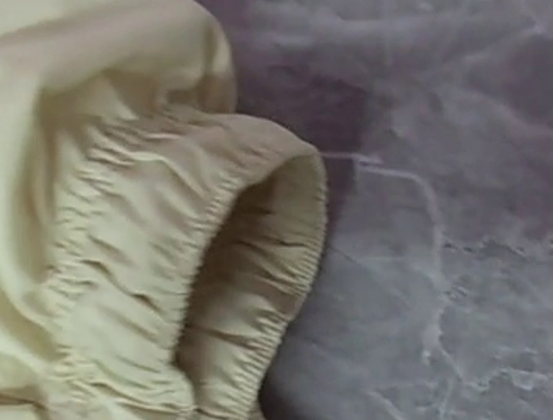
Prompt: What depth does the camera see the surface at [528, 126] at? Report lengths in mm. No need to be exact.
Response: ~199 mm

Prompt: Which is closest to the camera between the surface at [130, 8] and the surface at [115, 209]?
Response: the surface at [115, 209]

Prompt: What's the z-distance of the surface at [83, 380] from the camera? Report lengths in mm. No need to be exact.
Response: ~190 mm

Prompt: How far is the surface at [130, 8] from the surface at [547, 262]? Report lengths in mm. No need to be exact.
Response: ~153 mm

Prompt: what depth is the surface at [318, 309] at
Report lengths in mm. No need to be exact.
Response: ~221 mm

